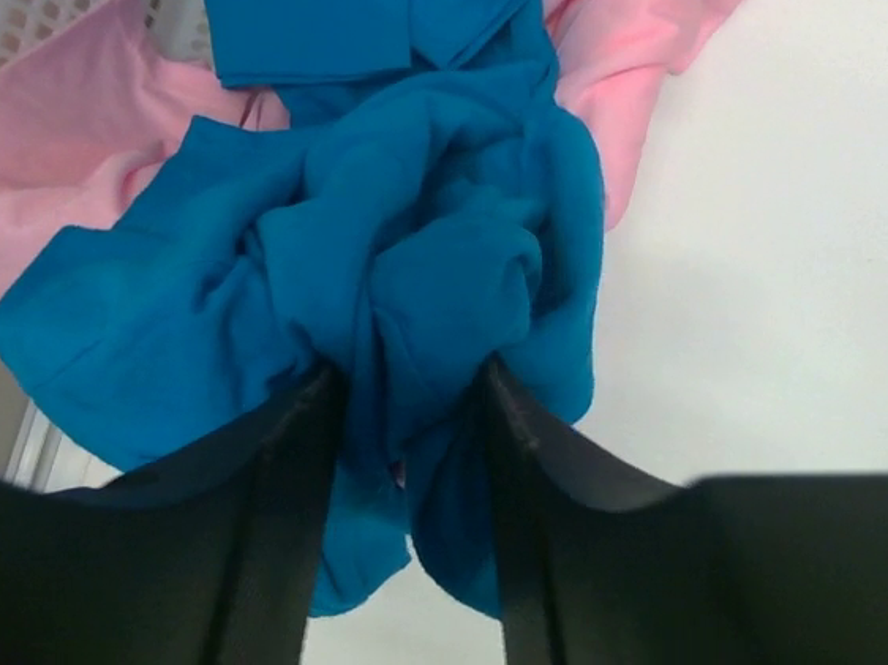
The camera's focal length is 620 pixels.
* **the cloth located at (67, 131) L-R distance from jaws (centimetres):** 14.8 left
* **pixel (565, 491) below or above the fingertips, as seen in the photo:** below
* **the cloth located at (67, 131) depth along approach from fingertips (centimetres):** 13.0
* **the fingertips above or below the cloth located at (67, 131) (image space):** below
